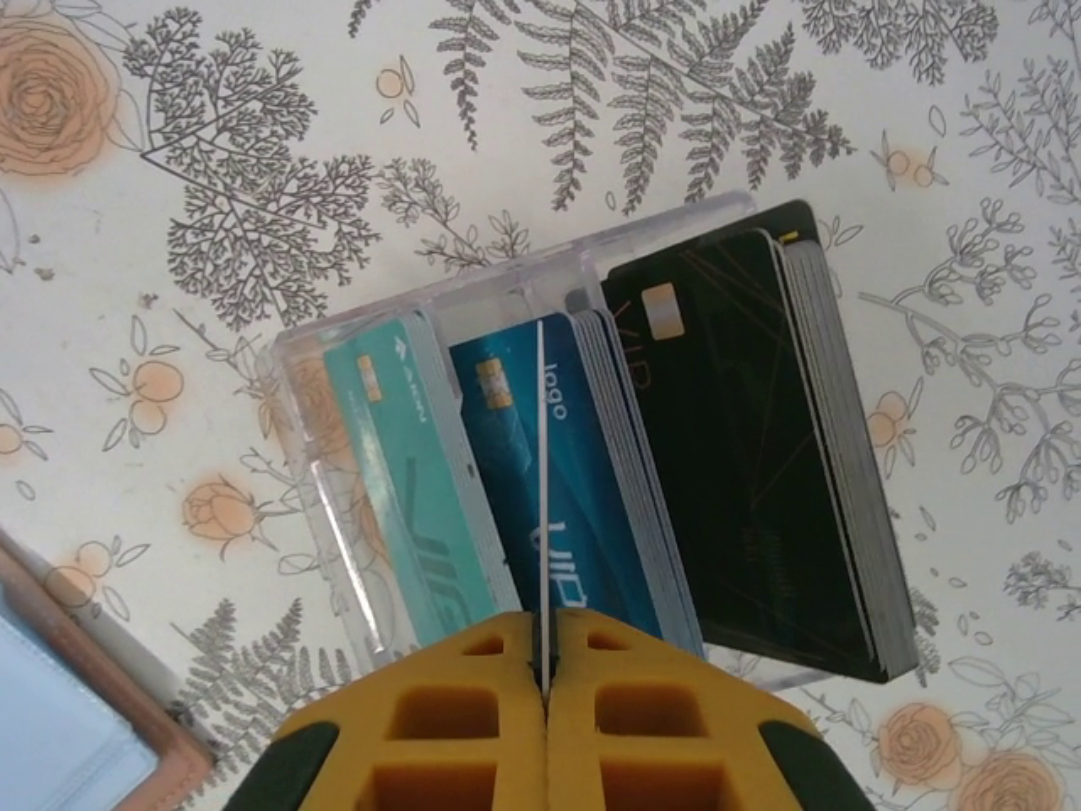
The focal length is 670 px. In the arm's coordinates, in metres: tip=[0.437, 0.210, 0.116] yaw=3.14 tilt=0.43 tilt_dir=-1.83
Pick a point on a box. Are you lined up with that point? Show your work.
Box: pixel (316, 392)
Going straight down, the gripper lands at: (518, 548)
Error right in the image ≈ -0.052 m
Error up in the image ≈ 0.034 m
Image right, in the arm's axes = (cos(yaw), sin(yaw)) = (cos(3.14), sin(3.14)) = (-1.000, 0.002)
Image up, in the arm's axes = (-sin(yaw), cos(yaw)) = (-0.002, -1.000)
Move = error right × image right + error up × image up = -0.052 × (-1.000, 0.002) + 0.034 × (-0.002, -1.000) = (0.052, -0.034) m
Goal = tip + move = (0.437, 0.210) + (0.052, -0.034) = (0.489, 0.176) m
Distance to move = √(0.052² + (-0.034)²) = 0.062 m
Lined up (within 0.02 m)? 0.062 ≥ 0.02, so no
